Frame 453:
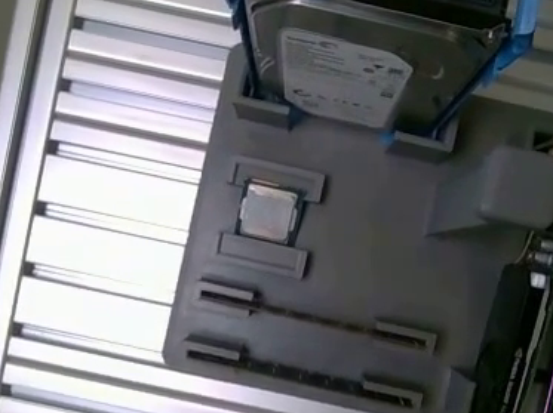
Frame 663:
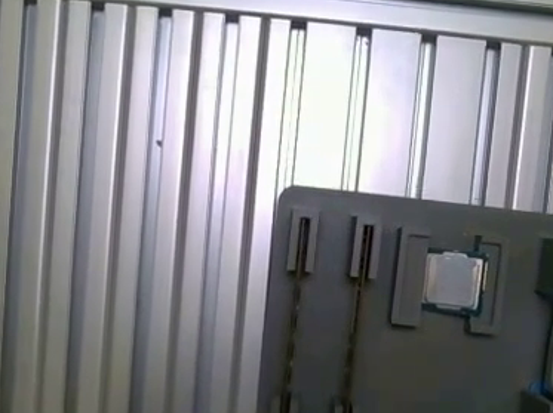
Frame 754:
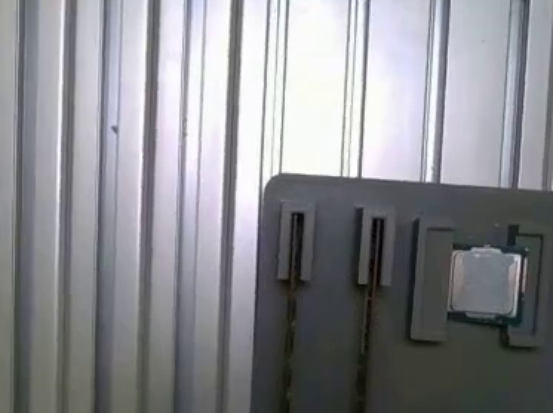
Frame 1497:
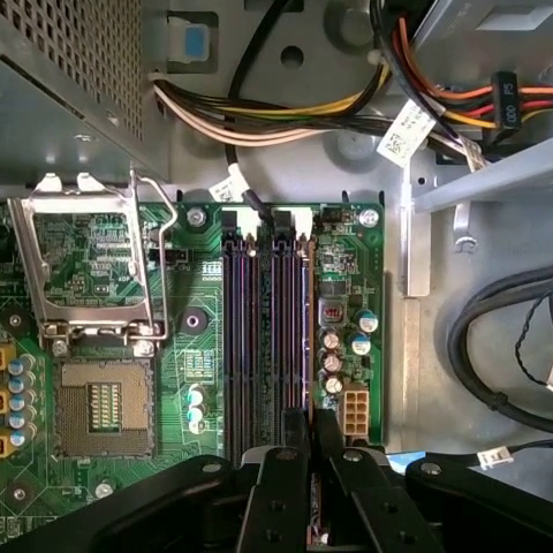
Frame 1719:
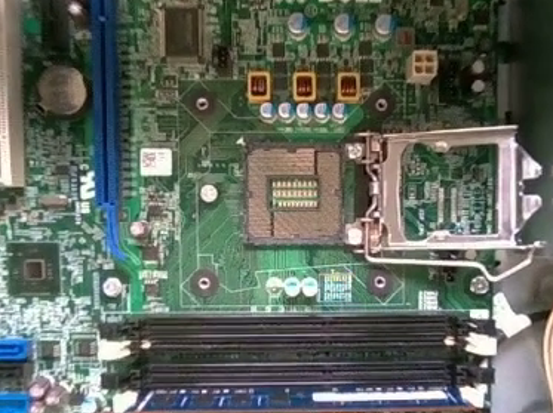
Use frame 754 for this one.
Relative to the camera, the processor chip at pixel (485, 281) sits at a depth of 11 in.
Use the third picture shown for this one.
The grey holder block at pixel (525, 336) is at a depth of 11 in.
